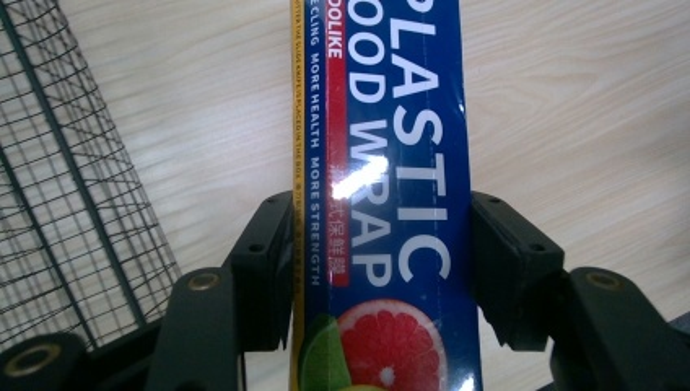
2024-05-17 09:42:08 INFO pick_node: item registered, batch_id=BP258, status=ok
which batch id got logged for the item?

The logged batch id is BP258.

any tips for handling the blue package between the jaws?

Hold it by its sides with just enough force to stop it slipping, so the box doesn't get crushed.

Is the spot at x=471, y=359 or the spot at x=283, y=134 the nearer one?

The nearer one is the spot at x=471, y=359.

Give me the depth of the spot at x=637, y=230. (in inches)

Close to 12.8 inches.

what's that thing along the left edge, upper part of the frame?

It's a dark wire mesh basket or rack.

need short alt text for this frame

Gripper holding a plastic food wrap box

